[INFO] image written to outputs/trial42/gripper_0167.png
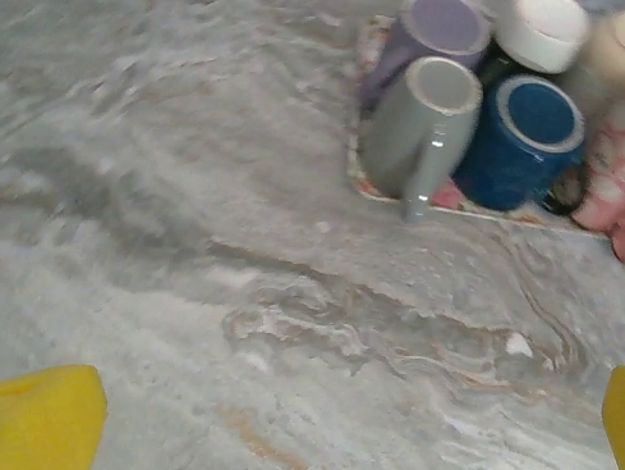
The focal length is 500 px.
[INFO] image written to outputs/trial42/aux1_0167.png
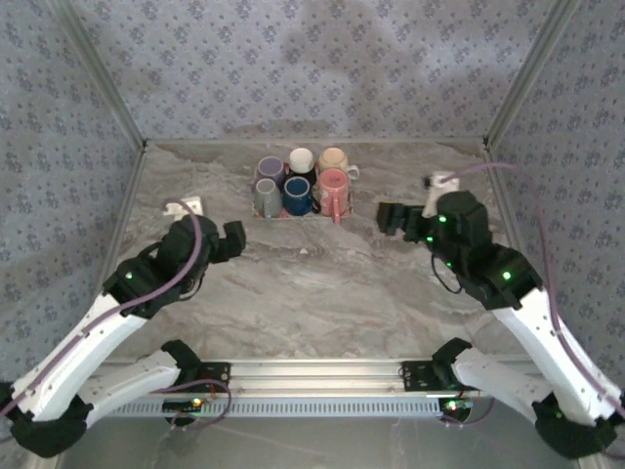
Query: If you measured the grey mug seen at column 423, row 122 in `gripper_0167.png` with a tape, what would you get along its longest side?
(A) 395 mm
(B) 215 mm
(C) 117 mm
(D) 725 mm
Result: C
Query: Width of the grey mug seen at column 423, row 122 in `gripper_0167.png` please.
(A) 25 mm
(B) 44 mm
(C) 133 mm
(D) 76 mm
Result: D
